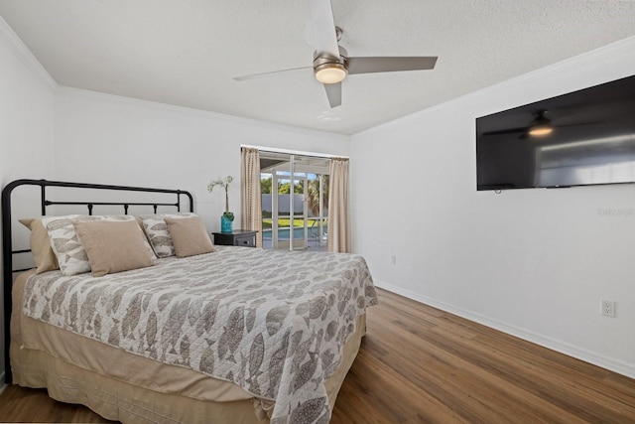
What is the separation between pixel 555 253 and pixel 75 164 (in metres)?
4.86

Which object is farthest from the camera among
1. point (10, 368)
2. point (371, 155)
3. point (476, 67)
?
point (371, 155)

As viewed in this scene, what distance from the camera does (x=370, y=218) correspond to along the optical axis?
486 centimetres

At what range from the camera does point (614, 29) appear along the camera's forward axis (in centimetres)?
205

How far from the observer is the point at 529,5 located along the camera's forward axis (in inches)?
71.2

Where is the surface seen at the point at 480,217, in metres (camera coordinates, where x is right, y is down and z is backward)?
(1.83, 0.07, -3.22)

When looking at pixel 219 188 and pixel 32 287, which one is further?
pixel 219 188

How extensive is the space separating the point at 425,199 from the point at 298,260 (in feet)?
7.20

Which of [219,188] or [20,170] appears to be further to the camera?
[219,188]

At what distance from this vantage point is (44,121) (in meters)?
2.76

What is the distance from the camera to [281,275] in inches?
80.6

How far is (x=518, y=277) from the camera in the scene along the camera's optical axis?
2.90 m

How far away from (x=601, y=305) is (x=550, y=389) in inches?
35.7

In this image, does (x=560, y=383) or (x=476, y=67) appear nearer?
(x=560, y=383)

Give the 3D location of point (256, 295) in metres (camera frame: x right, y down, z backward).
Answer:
(-0.34, 0.46, -1.59)

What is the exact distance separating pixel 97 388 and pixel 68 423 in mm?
244

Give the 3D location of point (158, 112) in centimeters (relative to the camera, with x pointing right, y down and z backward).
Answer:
(-195, -122, -352)

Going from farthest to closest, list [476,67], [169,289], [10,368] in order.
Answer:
[476,67]
[10,368]
[169,289]

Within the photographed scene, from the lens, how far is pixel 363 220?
5.02 m

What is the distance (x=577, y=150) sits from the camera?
92.6 inches

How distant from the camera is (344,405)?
1864 mm

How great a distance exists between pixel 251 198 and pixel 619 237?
3.89 meters

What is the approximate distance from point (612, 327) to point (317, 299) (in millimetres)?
2516
